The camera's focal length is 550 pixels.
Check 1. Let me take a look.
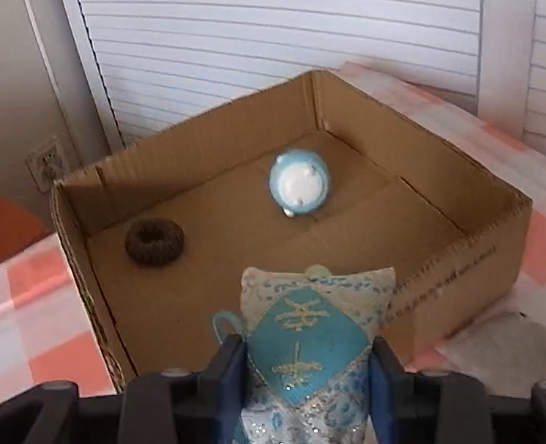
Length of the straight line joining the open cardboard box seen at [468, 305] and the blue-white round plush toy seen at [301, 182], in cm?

about 14.8 centimeters

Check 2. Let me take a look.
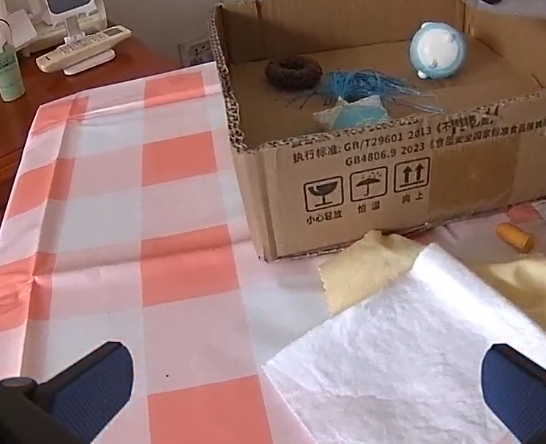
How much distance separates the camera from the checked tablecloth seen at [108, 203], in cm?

about 36.8 centimeters

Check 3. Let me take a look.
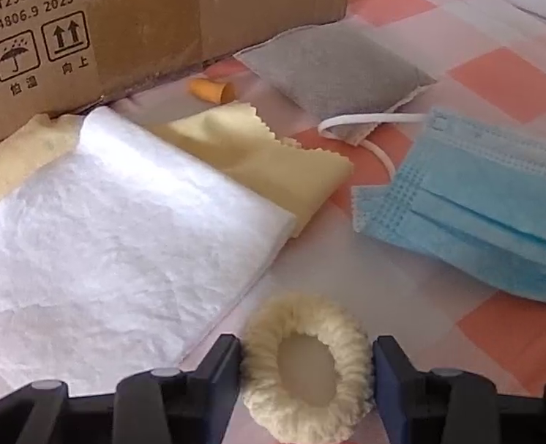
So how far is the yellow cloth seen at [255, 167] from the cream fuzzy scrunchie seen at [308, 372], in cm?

about 9.3 centimeters

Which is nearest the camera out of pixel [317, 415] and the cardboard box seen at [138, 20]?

pixel [317, 415]

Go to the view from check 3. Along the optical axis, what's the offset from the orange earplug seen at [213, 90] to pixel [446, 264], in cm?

about -5.8 centimeters

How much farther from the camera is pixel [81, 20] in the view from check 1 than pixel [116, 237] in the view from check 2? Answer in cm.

57.1 centimeters

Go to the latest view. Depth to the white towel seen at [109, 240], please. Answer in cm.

about 19.1 centimeters

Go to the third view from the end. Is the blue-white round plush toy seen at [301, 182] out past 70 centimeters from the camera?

nope

